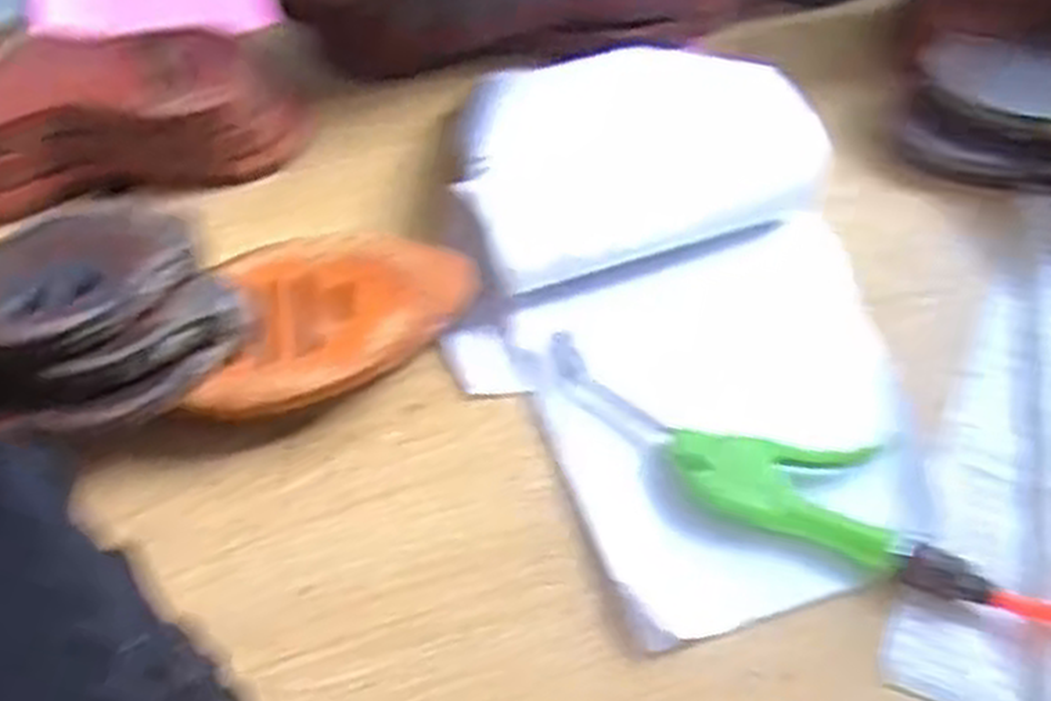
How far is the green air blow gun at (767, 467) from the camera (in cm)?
58.9
